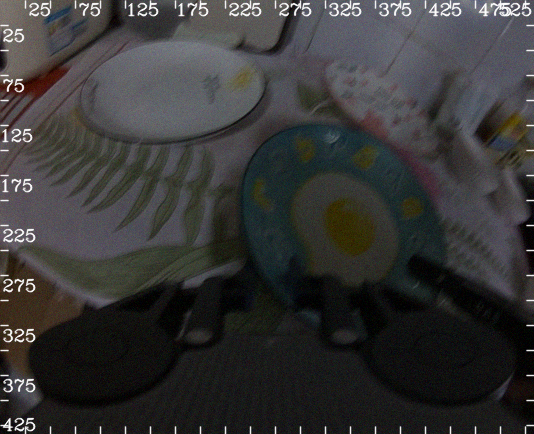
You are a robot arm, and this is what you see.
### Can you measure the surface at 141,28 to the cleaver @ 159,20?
Around 41 mm.

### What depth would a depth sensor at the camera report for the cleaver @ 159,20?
It's roughly 298 mm from the lens.

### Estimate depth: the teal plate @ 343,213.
It's roughly 216 mm from the lens.

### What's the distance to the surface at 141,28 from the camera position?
307 mm, roughly.

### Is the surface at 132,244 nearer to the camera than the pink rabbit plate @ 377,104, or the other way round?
The surface at 132,244, it seems.

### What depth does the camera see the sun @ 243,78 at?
About 265 mm from the camera.

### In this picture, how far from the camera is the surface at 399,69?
I'd estimate 369 mm.

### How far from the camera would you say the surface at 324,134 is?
233 mm or so.

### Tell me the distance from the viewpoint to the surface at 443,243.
The depth is 190 mm.

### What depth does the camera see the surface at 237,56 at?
That's 272 mm.

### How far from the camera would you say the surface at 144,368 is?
Depth: 44 mm.

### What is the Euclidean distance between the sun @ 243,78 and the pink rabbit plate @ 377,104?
About 223 mm.

